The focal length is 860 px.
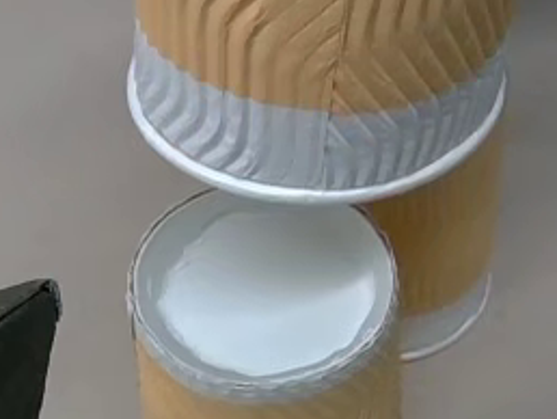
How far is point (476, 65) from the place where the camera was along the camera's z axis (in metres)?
0.137

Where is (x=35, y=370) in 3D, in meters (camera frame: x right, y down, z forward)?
(-0.026, 0.018, 0.091)

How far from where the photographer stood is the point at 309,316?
6.36 inches

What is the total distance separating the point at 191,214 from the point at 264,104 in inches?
2.05

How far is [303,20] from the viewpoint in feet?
0.402

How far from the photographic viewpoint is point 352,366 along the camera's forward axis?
0.156m

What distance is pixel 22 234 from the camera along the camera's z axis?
28.0 centimetres

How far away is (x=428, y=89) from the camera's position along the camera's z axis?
5.22 inches

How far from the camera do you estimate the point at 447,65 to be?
0.132m

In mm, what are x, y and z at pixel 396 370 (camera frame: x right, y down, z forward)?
(24, 34, 176)

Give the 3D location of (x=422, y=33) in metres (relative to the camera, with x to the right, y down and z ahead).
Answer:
(0.021, -0.026, 0.126)

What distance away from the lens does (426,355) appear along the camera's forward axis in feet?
0.800

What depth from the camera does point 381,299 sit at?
0.163 m
